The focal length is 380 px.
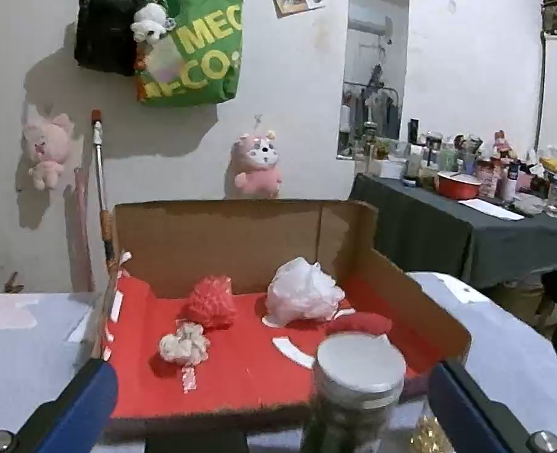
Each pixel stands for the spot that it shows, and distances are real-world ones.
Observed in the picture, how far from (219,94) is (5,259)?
40.78 inches

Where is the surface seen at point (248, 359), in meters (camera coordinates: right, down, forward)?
(-0.033, 0.144, 0.390)

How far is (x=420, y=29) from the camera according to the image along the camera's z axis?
55.80 inches

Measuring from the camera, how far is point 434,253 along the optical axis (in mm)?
1067

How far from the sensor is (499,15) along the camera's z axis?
1.502 m

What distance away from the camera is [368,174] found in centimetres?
148.2

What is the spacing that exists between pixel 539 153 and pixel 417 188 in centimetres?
112.3

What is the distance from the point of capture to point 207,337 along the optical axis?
1.388 ft

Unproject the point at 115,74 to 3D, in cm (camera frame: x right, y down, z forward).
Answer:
(-55.7, -53.4, 114.2)

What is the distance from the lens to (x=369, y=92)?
4.735ft

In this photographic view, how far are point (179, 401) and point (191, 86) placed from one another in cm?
97.4

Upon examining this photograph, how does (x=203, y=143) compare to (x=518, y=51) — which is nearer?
(x=203, y=143)

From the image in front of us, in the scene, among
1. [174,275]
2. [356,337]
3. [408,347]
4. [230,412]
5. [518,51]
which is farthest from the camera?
[518,51]

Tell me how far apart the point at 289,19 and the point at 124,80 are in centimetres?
63.7

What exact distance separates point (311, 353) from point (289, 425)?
0.387ft

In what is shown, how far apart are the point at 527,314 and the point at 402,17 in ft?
4.681

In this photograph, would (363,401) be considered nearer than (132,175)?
Yes

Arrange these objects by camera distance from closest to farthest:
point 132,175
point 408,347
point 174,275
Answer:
point 408,347 < point 174,275 < point 132,175

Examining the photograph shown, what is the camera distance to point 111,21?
909mm

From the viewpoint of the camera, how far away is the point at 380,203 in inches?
53.33

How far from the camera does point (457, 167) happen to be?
1.497 meters

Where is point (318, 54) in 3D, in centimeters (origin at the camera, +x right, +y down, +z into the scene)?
(15.5, -66.1, 133.3)
